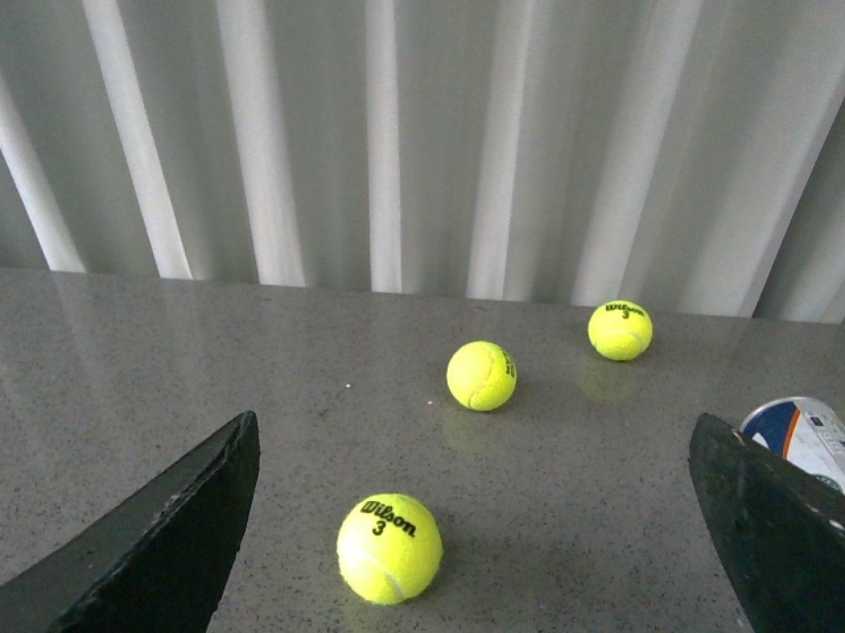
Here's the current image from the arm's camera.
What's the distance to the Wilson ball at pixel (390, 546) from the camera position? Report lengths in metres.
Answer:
0.319
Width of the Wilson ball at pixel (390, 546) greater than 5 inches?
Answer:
no
